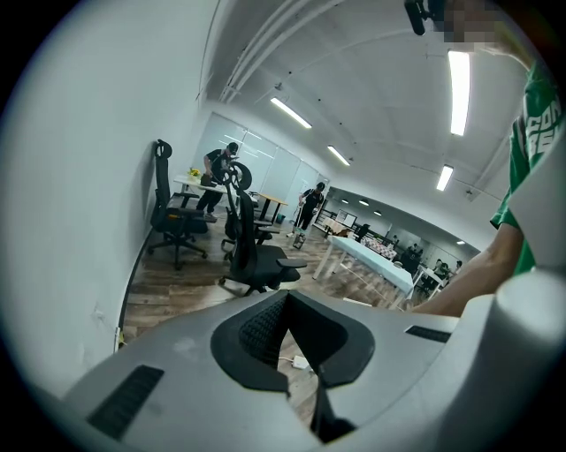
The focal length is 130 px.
does the surface at <220, 203> exceed 5 m in distance from the camera Answer: No
How far into the scene is the surface at <340, 156>, counting from the camera? Answer: About 3.79 m
Out of the surface at <340, 160> and the surface at <383, 164>, which is closer in? Answer: The surface at <383, 164>
